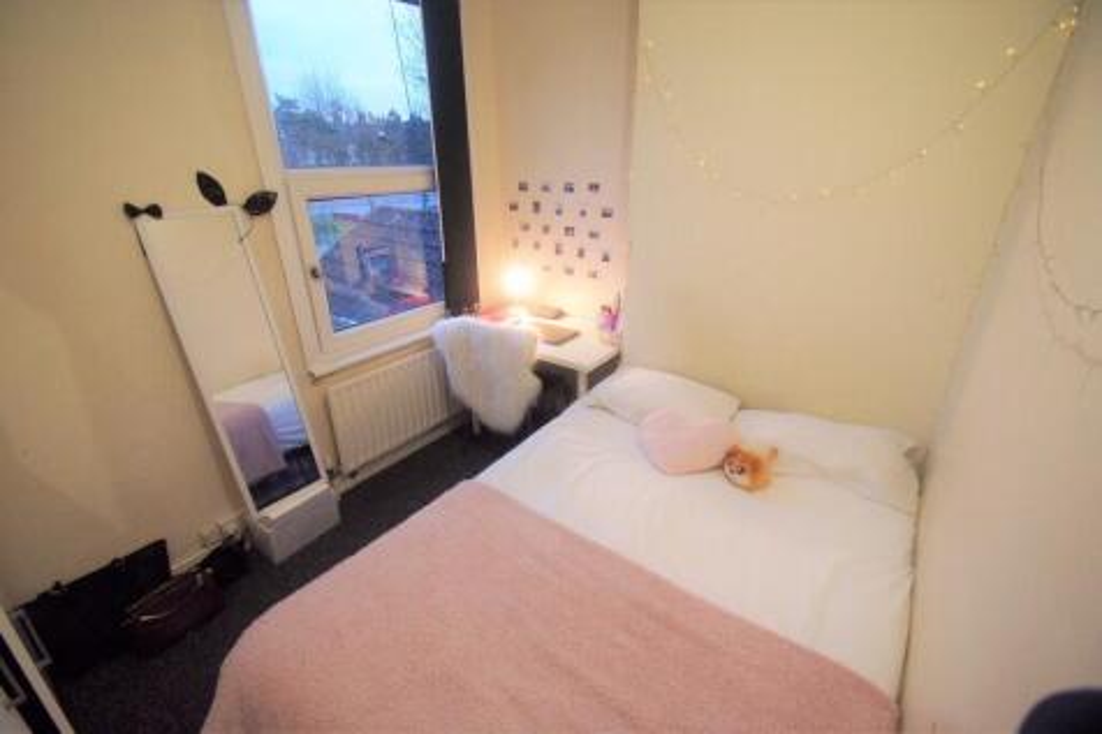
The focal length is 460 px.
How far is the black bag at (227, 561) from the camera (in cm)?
201.4
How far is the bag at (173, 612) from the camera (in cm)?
180.2
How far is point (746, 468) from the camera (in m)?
1.598
